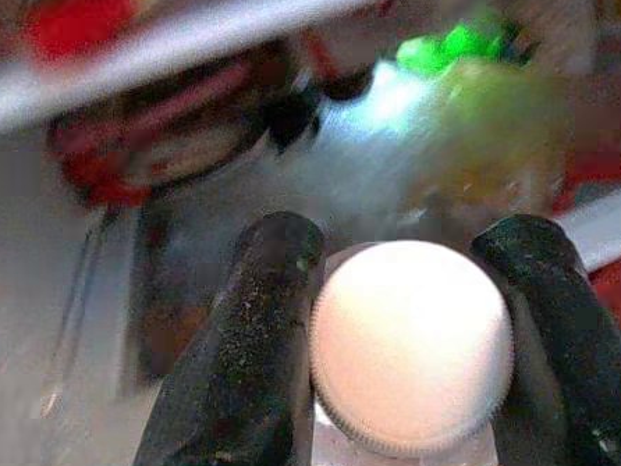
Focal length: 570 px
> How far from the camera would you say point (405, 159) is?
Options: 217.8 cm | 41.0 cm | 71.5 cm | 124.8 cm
41.0 cm
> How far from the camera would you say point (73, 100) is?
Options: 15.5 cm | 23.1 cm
15.5 cm
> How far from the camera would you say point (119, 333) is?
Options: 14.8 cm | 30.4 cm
30.4 cm
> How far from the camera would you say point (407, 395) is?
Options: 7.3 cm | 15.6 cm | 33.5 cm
7.3 cm
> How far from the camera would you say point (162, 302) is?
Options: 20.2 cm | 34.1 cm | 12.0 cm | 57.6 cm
34.1 cm
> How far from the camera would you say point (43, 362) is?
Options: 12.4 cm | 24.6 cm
24.6 cm
